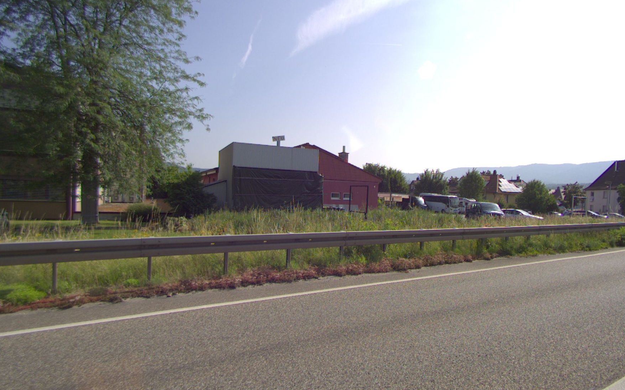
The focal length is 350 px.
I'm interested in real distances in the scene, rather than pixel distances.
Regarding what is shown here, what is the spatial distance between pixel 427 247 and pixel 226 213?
1273 centimetres

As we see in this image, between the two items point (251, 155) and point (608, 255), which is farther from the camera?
point (251, 155)

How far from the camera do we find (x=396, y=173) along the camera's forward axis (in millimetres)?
68343

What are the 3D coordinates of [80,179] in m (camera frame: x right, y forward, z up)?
(-11.79, 17.55, 0.75)

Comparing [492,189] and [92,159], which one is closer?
[92,159]

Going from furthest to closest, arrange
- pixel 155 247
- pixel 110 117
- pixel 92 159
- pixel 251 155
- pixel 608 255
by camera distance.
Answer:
pixel 251 155
pixel 92 159
pixel 110 117
pixel 608 255
pixel 155 247

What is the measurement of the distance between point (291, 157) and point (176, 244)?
61.3ft

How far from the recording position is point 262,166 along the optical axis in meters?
23.3

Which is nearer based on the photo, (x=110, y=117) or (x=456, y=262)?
(x=456, y=262)

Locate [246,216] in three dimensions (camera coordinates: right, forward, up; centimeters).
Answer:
(-348, 1836, -110)

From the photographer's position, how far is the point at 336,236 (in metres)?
7.50

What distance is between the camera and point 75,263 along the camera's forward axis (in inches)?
237

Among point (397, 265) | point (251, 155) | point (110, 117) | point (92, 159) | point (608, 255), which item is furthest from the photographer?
point (251, 155)

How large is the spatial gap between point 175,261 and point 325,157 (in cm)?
2589

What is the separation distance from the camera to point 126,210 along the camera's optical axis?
26217 millimetres

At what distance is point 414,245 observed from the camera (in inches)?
367

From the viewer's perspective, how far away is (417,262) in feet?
27.7

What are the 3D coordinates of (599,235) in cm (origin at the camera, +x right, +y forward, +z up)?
(1132, 1411, -153)

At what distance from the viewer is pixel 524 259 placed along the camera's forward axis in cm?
963

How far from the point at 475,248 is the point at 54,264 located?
10.2 meters

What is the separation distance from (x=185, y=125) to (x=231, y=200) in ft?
17.5

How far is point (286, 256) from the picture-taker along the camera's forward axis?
7307 millimetres

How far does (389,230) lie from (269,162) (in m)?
16.2
